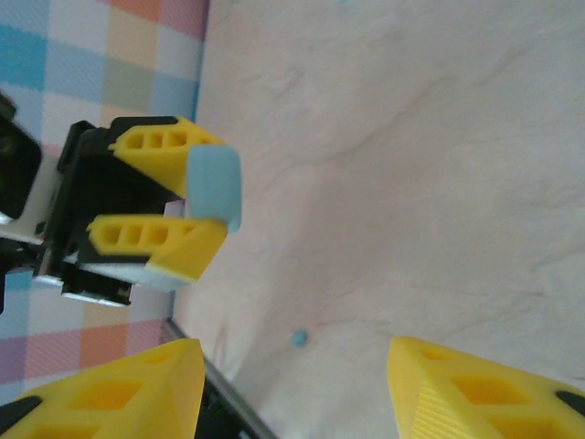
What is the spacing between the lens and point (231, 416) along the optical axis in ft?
1.780

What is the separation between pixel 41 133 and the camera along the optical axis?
0.612 meters

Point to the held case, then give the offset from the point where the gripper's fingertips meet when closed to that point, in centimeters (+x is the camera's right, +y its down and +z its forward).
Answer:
(215,187), offset (-3.6, -5.1, 7.7)

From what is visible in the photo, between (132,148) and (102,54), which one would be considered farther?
(102,54)

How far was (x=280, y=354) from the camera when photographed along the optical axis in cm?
46.6

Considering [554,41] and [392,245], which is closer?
[554,41]

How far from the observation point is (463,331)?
28.3cm

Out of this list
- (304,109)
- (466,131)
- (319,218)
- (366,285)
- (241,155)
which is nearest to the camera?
(466,131)

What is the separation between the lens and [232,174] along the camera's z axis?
17.0 cm

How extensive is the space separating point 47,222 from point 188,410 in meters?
0.153

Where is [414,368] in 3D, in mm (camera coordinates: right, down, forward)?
(26, 30, 73)

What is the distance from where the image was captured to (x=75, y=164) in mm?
195

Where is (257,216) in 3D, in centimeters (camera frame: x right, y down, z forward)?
(-4.5, -0.6, 52.2)

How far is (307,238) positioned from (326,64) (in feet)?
0.678

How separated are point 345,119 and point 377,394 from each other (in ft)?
0.934

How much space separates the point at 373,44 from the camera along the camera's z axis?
1.208 feet

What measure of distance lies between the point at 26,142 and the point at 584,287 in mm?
324

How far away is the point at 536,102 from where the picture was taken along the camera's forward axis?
0.823ft
